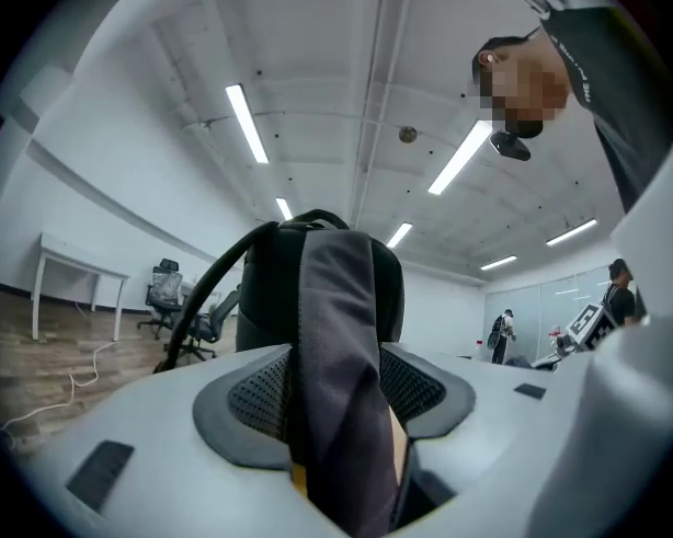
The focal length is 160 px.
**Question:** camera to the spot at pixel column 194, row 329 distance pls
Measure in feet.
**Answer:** Maybe 4.5 feet.

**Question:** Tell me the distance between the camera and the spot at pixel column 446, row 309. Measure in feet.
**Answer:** It's roughly 15.8 feet from the lens.

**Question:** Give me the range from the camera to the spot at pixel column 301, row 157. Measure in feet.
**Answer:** The camera is 8.9 feet from the spot at pixel column 301, row 157.

